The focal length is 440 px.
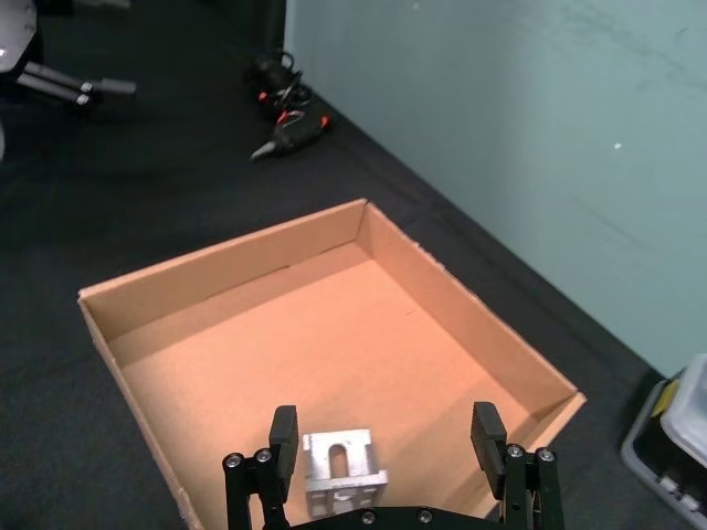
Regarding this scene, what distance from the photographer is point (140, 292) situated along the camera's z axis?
0.242m

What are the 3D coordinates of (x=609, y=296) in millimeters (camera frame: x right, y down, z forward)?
(366, 44, 617)

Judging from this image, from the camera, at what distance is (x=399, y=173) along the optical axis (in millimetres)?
453

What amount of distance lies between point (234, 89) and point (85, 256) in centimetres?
29.4

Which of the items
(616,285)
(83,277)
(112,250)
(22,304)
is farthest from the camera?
(616,285)

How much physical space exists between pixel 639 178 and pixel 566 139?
0.107m

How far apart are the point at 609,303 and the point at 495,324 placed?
0.437 m

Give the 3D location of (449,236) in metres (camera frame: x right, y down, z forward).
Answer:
(0.088, -0.026, 0.396)

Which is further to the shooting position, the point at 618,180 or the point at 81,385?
the point at 618,180

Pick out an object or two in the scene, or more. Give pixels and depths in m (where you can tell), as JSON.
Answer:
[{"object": "box", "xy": [255, 332], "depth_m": 0.275}, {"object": "angle iron", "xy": [344, 474]}]

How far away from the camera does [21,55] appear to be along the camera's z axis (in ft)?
0.798

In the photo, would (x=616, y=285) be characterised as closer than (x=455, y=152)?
Yes

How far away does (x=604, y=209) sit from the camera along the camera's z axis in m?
0.584

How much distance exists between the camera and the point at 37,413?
0.214 meters

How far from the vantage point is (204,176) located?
1.238 ft

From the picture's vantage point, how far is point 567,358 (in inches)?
12.81

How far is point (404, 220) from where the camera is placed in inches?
15.70

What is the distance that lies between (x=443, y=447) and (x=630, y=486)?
0.391 feet
